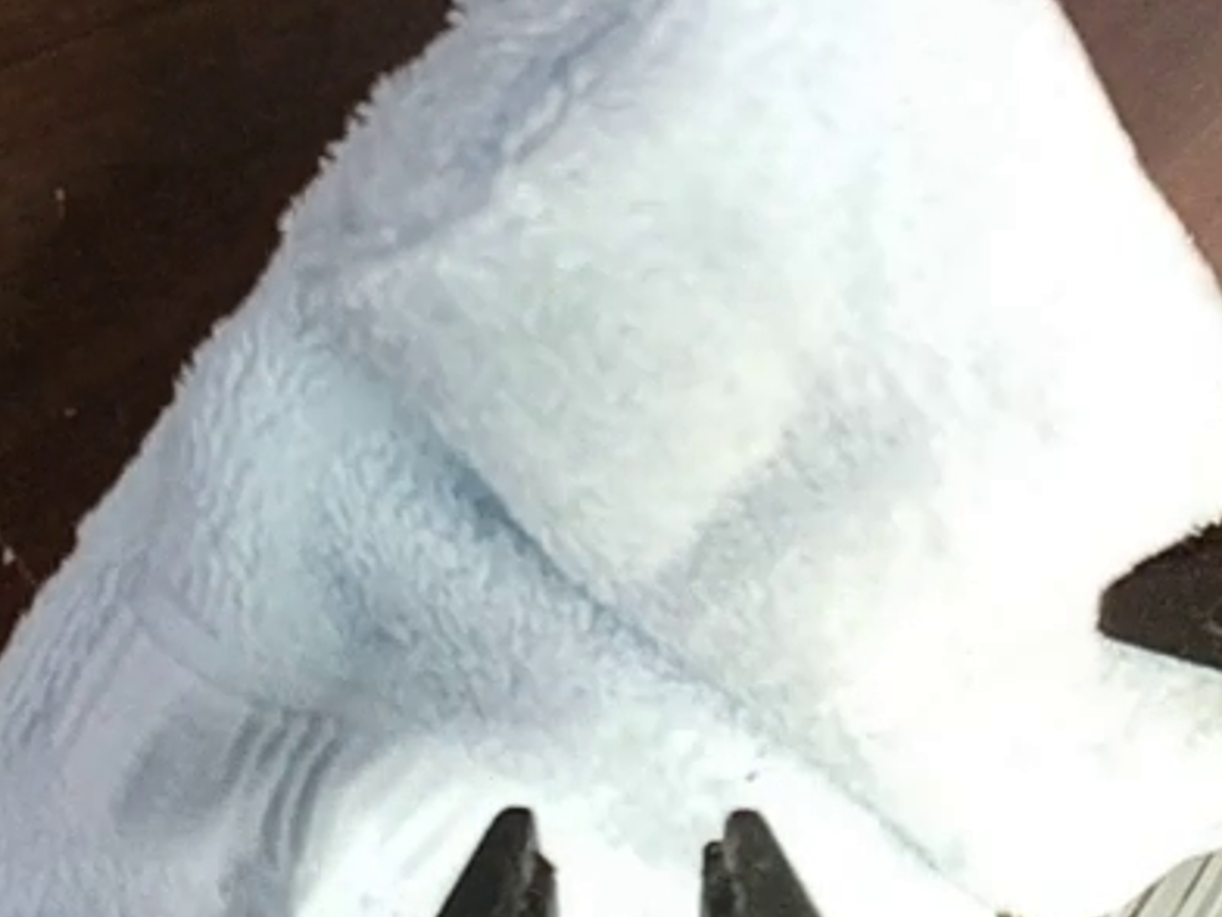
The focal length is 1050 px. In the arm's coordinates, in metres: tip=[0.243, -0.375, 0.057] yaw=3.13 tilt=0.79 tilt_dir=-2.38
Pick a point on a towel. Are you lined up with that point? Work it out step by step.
Towel: pixel (678, 438)
Going straight down, the gripper lands at: (518, 791)
Offset right in the picture ≈ 0.001 m
Offset up in the picture ≈ 0.041 m
Picture right, in the arm's axes = (cos(yaw), sin(yaw)) = (cos(3.13), sin(3.13)) = (-1.000, 0.012)
Picture up, in the arm's axes = (-sin(yaw), cos(yaw)) = (-0.012, -1.000)
Move = offset right · picture right + offset up · picture up = 0.001 · (-1.000, 0.012) + 0.041 · (-0.012, -1.000) = (-0.001, -0.041) m
Target = tip + move = (0.243, -0.375) + (-0.001, -0.041) = (0.242, -0.416) m
Distance to move = √((-0.001)² + (-0.041)²) = 0.041 m
Lined up (within 0.02 m)? 0.041 ≥ 0.02, so no
